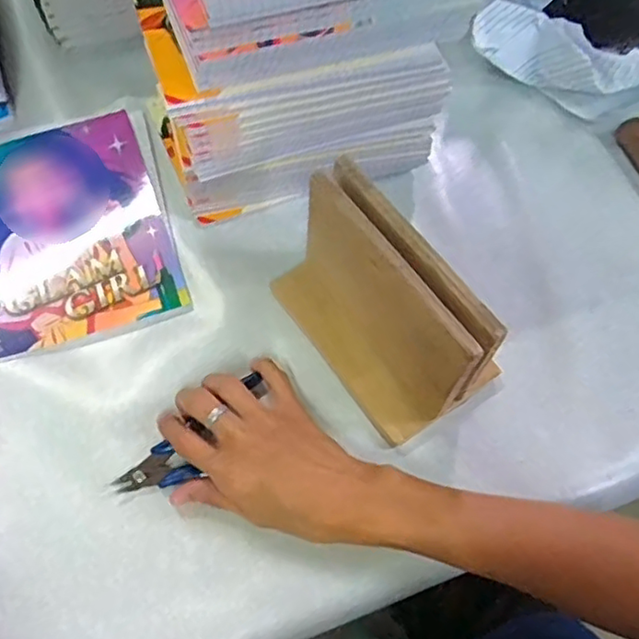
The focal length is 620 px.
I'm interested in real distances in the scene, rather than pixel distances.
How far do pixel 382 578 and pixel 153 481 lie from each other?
6.44 inches

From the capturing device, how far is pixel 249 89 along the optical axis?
436 millimetres

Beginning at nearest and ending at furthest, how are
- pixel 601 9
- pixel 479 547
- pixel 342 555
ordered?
pixel 479 547 < pixel 342 555 < pixel 601 9

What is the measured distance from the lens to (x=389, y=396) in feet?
1.443

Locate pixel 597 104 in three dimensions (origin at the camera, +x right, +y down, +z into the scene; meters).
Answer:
(0.251, -0.192, 0.588)

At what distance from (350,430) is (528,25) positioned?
0.411m

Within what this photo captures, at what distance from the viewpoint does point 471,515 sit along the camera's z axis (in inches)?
14.08

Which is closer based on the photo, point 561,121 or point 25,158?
point 25,158

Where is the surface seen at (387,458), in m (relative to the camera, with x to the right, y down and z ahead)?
(0.047, 0.098, 0.428)

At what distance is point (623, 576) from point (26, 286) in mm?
448

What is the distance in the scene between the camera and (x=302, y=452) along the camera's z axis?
376mm

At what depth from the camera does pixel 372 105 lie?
1.561 feet

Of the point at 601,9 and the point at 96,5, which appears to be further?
the point at 601,9

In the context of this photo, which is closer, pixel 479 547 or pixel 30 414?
pixel 479 547

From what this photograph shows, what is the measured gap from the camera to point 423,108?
0.487m

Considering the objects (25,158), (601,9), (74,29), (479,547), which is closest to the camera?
(479,547)

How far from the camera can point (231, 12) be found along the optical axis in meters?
0.377

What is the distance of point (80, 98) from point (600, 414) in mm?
515

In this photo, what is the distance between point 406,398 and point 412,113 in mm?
217

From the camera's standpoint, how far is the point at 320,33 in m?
0.419

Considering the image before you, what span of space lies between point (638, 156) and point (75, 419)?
1.686 feet

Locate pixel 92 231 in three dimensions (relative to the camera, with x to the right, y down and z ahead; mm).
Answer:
(-179, -67, 498)

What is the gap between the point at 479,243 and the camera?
534 millimetres
